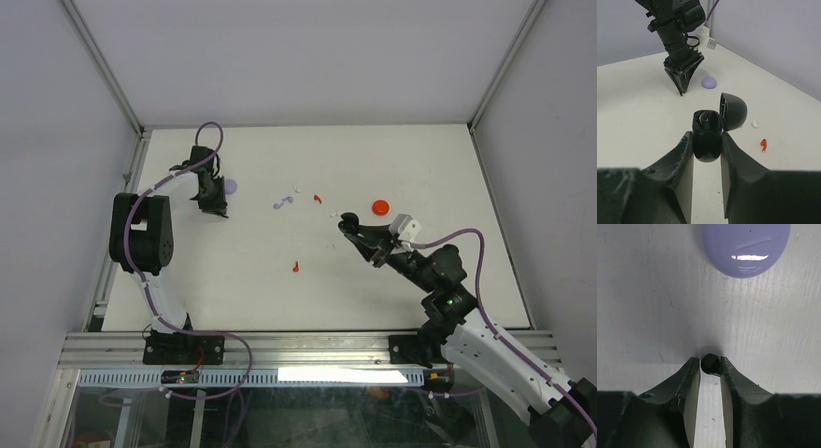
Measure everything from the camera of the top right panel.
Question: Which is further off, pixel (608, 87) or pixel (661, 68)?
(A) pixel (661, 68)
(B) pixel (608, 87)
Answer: A

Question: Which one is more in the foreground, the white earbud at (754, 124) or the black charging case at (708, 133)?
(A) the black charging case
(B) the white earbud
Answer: A

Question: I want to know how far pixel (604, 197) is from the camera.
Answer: 3.1 cm

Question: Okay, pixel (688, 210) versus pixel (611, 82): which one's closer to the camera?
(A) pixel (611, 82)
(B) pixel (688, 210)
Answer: B

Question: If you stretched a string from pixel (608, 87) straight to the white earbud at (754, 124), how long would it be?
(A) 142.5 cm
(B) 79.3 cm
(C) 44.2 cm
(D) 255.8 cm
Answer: C

